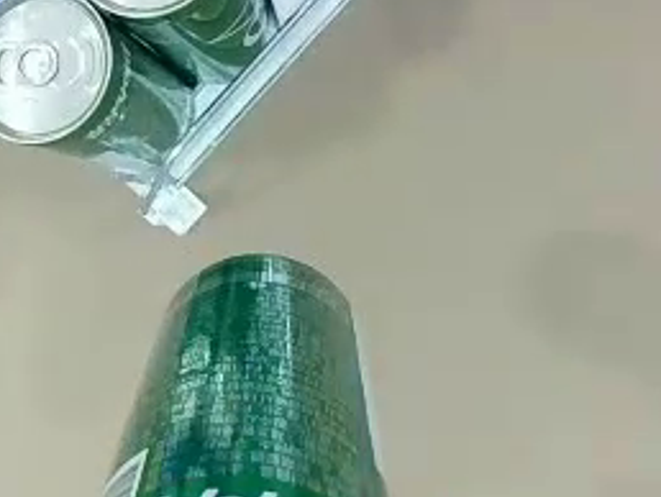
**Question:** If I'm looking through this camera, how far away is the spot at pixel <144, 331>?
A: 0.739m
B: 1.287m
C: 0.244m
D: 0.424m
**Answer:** D

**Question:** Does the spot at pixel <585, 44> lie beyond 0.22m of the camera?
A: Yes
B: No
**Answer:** A

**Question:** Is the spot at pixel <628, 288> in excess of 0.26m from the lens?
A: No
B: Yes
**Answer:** B

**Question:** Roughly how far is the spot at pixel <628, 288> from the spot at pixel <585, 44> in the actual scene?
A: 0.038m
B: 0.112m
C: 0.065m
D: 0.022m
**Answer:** B

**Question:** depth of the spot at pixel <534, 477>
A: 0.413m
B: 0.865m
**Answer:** A

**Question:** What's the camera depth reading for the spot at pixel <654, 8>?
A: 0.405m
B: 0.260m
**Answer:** A

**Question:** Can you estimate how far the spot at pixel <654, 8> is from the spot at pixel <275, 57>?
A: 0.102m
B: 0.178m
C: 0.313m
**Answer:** B

